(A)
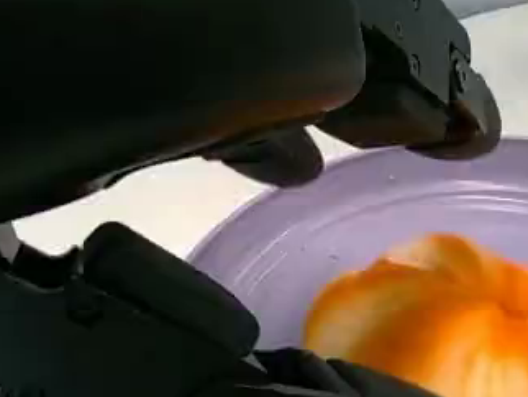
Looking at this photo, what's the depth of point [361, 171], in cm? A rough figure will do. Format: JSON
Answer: {"estimate_cm": 26}
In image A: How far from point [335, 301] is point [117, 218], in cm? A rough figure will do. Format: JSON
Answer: {"estimate_cm": 16}
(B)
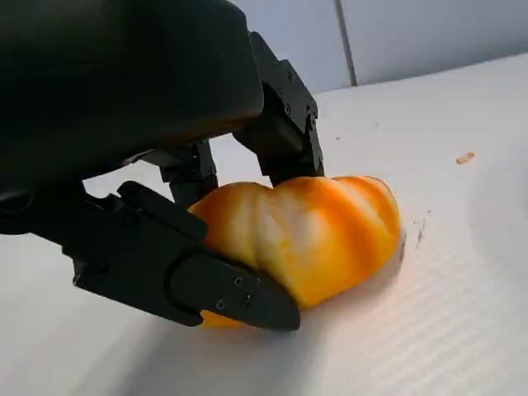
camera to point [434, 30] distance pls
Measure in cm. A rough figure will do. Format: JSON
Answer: {"estimate_cm": 37}
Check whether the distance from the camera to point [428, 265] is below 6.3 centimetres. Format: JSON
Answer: {"estimate": false}
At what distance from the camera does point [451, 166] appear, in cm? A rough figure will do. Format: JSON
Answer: {"estimate_cm": 18}
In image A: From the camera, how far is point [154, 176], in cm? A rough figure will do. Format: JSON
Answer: {"estimate_cm": 33}
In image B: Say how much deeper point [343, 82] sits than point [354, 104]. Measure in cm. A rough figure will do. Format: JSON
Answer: {"estimate_cm": 9}
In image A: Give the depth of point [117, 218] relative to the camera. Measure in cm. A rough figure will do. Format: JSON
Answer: {"estimate_cm": 30}
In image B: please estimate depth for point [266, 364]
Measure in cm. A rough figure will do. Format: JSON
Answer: {"estimate_cm": 11}
